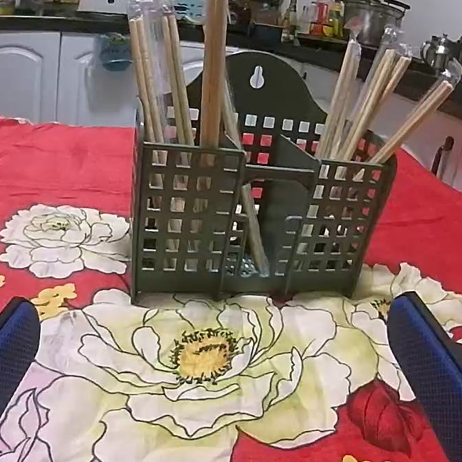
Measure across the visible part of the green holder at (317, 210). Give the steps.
Actual size ≈ 17.7 cm
Edges: (263, 53), (263, 294)
Size in the image = 294 - 53 = 241 px
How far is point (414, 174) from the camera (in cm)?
59.4
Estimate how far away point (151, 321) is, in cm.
24.5
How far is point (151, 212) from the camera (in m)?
0.258
